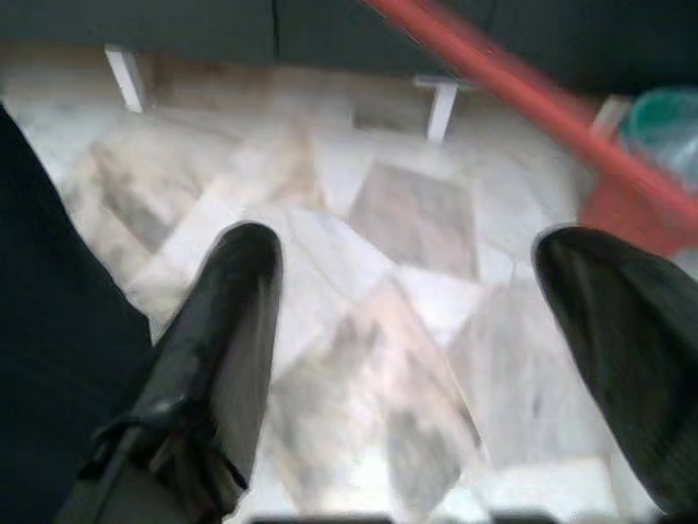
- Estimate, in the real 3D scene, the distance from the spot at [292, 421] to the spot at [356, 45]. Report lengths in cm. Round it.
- Somewhere around 69 centimeters.
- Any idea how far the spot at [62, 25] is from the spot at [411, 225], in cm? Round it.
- 79 centimeters or so.
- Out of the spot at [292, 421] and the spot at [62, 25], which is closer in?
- The spot at [292, 421] sits closer.
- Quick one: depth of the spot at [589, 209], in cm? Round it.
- 90 centimeters or so.
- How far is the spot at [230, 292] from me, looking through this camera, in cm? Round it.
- Around 7 centimeters.
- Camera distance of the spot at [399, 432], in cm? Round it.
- Depth: 70 centimeters.
